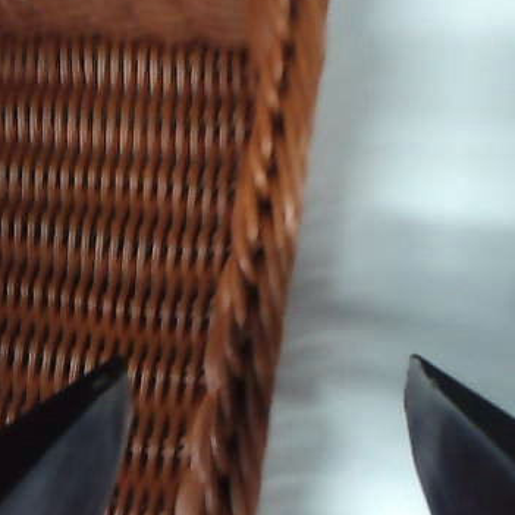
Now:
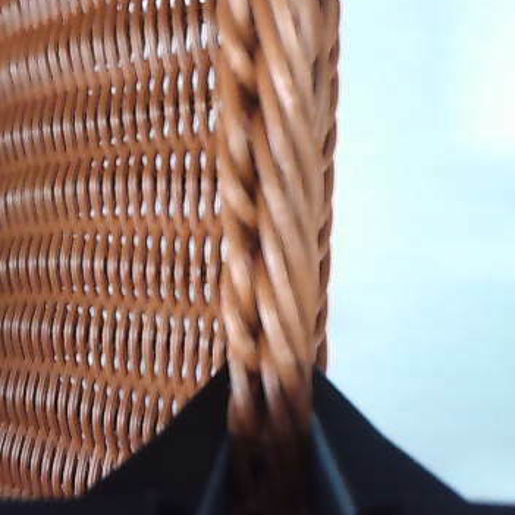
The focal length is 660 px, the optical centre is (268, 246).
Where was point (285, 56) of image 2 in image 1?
moved
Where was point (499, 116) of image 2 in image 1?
[413, 1]
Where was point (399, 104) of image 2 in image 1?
out of view
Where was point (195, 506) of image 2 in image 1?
on the gripper
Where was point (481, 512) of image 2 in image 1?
on the gripper
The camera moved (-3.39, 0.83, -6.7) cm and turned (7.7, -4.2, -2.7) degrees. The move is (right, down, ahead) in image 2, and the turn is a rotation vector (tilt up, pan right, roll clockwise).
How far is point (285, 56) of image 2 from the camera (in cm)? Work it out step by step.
Match in image 1: it moved, so can't triangulate
Estimated depth ≈ 11.0 cm
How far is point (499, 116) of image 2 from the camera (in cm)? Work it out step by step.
Match in image 1: (413, 1)
Lens distortion: small
With the camera's turn undone = (413, 1) rotated by (-7.7, 4.2, 2.7) degrees = (467, 102)
Shift in x = 467 − 499 = -32 px
Pixels from centre = 467 − 268 = 199 px
Depth = (focal length × move right − pixels from centre × move ahead) / shift = (660 × (-3.39) − 199 × (-6.7)) / (-32) = (-2237.4 − (-1333.3)) / (-32) = -904.1 / (-32) = 28.3 cm
